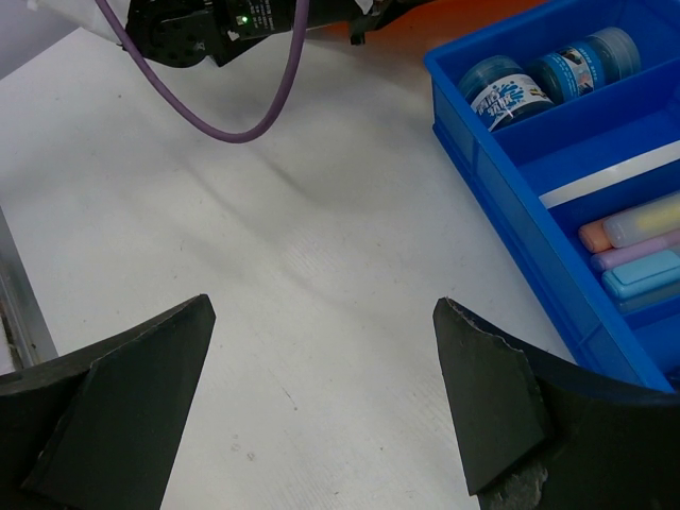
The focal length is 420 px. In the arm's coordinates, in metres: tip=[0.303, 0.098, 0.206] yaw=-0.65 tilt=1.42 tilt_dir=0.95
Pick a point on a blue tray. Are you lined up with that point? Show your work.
Blue tray: at (508, 165)
Spot straight below the gripper: (384, 409)
Error right in the picture ≈ 0.102 m
Error up in the picture ≈ 0.139 m
Picture right, in the arm's axes = (cos(yaw), sin(yaw)) = (cos(-0.65), sin(-0.65)) = (0.796, -0.605)
Picture up, in the arm's axes = (-sin(yaw), cos(yaw)) = (0.605, 0.796)
Move = error right × picture right + error up × picture up = 0.102 × (0.796, -0.605) + 0.139 × (0.605, 0.796) = (0.165, 0.049) m
Goal = tip + move = (0.303, 0.098) + (0.165, 0.049) = (0.468, 0.147) m
Length of the move = √(0.165² + 0.049²) = 0.172 m
Lined up (within 0.02 m)? 0.172 ≥ 0.02, so no
